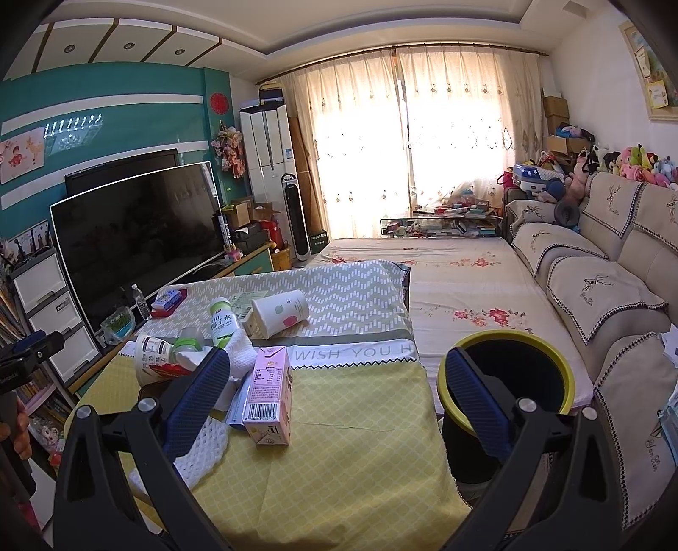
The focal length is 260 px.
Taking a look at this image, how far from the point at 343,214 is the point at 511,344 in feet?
9.124

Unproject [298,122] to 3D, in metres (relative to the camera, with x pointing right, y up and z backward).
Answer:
(-0.445, 1.837, -2.688)

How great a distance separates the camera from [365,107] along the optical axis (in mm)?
2401

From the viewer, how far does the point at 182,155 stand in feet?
6.151

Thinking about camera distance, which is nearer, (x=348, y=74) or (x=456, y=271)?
(x=456, y=271)

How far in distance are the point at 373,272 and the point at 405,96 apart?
8.546 feet

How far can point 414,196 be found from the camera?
2685mm

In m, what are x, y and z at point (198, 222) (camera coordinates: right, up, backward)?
(-1.146, 0.458, -1.919)

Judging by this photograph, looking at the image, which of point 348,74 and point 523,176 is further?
point 348,74

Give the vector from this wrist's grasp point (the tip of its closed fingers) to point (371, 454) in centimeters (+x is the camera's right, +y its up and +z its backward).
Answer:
(3.4, -14.1, -8.7)

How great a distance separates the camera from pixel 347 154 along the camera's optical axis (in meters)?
2.716

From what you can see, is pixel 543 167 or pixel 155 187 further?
pixel 543 167

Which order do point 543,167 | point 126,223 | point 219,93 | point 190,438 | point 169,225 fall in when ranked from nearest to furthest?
point 190,438 → point 126,223 → point 169,225 → point 543,167 → point 219,93

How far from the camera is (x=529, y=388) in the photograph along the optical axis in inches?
13.81

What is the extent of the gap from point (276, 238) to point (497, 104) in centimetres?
279.7

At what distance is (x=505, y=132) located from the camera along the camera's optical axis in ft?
6.616

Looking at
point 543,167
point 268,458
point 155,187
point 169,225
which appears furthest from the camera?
point 543,167

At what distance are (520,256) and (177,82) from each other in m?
3.389

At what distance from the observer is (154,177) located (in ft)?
4.761

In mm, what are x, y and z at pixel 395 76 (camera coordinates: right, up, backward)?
(636, 2148, -2125)

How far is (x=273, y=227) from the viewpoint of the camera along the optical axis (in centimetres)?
250.3

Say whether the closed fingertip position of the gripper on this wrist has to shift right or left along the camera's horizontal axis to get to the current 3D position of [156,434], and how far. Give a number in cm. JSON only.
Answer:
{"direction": "left", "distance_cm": 5.7}

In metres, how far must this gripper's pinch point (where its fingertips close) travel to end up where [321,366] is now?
0.237

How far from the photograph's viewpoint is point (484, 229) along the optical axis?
2213 millimetres

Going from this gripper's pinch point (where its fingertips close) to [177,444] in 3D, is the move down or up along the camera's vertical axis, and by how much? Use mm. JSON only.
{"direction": "down", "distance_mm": 17}

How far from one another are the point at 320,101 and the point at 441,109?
1.352 metres

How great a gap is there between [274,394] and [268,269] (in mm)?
2196
